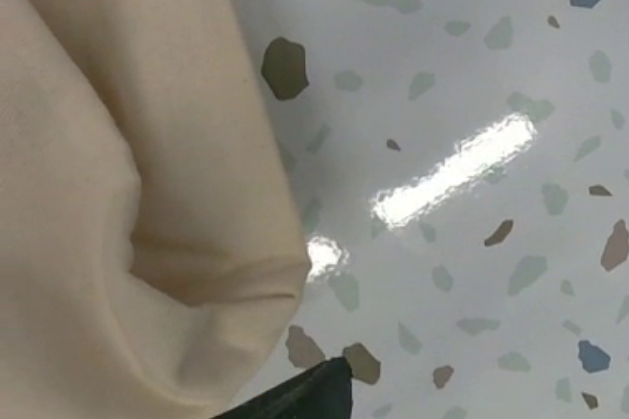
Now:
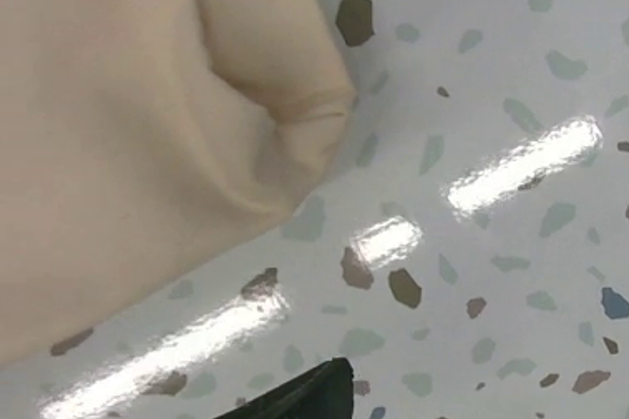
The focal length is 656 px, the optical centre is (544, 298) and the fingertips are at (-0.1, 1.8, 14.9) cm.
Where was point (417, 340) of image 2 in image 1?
[378, 418]
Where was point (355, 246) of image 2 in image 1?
[302, 324]
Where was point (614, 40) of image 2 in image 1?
[582, 76]
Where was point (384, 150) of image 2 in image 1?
[328, 216]
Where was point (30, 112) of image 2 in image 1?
out of view
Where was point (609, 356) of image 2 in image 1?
[589, 411]
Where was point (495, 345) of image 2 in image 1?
[466, 413]
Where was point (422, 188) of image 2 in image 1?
[374, 254]
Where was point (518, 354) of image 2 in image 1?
out of view
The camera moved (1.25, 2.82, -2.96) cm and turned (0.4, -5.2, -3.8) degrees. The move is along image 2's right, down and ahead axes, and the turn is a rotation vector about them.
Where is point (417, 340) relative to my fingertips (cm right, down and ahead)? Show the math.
Match in image 1: (378, 418)
Lens distortion: small
With the camera's turn undone = (378, 418) rotated by (-0.4, 5.2, 3.8) degrees = (432, 411)
Shift in y = 411 - 340 = 71 px
Pixels from centre = 411 - 298 = 113 px
Depth = (focal length · move down - pixels from centre · move ahead) / shift = (656 · 2.82 - 113 · (-2.96)) / 71 = (1849.92 - (-334.48)) / 71 = 2184.4 / 71 = 30.8 cm
Right of the camera = (x - centre x) · depth / focal length = (417 - 544) · 30.8 / 656 = -6.0 cm
Down from the camera = (y - centre y) · depth / focal length = (340 - 298) · 30.8 / 656 = 2.0 cm
Offset = (right, down, depth) - fingertips = (-6.0, 2.0, 30.8) - (-0.1, 1.8, 14.9) = (-5.9, 0.2, 15.9) cm
Between the fingers? no
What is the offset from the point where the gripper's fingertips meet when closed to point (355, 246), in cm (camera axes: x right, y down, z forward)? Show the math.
Match in image 1: (302, 324)
Lens distortion: small
With the camera's turn undone = (302, 324) rotated by (-0.4, 5.2, 3.8) degrees = (366, 314)
Shift in y = 314 - 246 = 68 px
Pixels from centre = 314 - 298 = 16 px
Depth = (focal length · move down - pixels from centre · move ahead) / shift = (656 · 2.82 - 16 · (-2.96)) / 68 = (1849.92 - (-47.36)) / 68 = 1897.28 / 68 = 27.9 cm
Right of the camera = (x - centre x) · depth / focal length = (355 - 544) · 27.9 / 656 = -8.0 cm
Down from the camera = (y - centre y) · depth / focal length = (246 - 298) · 27.9 / 656 = -2.2 cm
Offset = (right, down, depth) - fingertips = (-8.0, -2.2, 27.9) - (-0.1, 1.8, 14.9) = (-7.9, -4.0, 13.0) cm
Between the fingers? no
